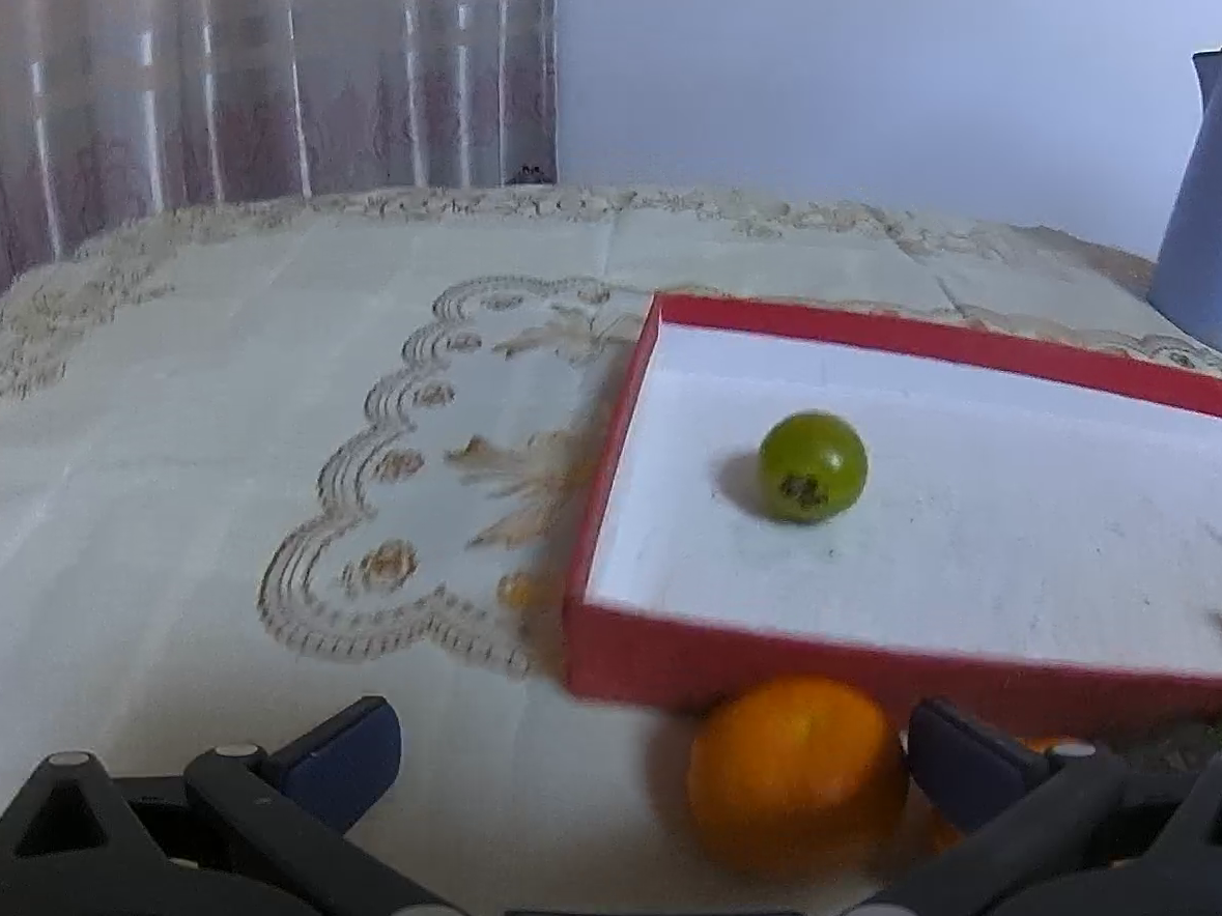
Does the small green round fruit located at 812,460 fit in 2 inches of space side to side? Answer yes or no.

yes

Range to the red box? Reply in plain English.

Its depth is about 10.8 inches.

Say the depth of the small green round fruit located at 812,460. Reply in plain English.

Around 8.9 inches.

